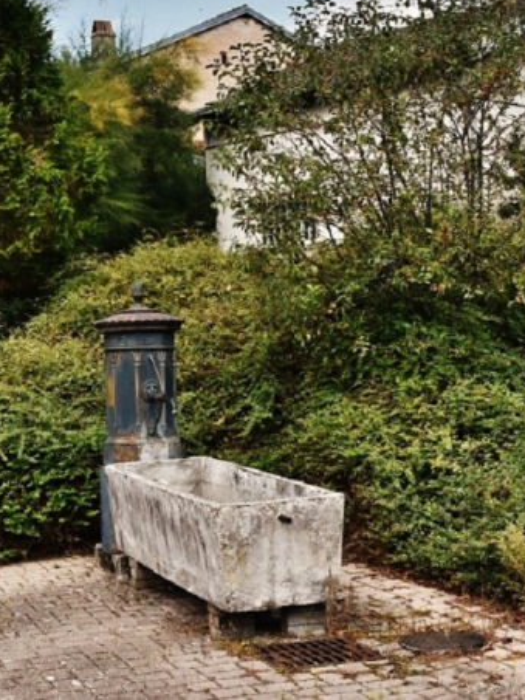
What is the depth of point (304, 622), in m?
6.516
